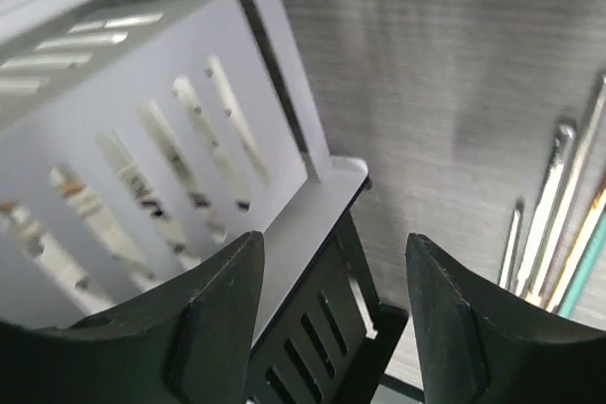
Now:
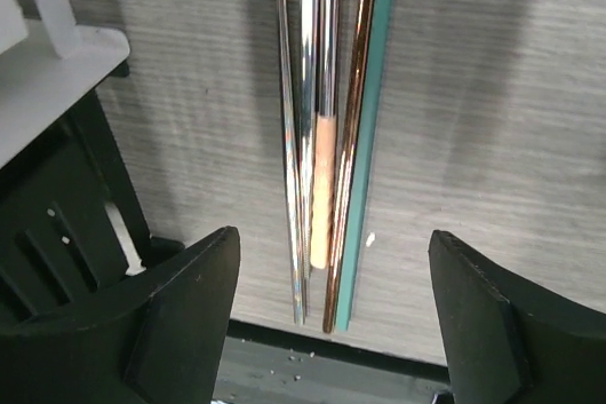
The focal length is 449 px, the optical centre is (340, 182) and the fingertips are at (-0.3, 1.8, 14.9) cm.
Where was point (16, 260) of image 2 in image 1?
[301, 334]
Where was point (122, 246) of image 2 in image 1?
[361, 313]
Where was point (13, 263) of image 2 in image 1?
[299, 336]
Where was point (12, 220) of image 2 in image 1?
[300, 306]
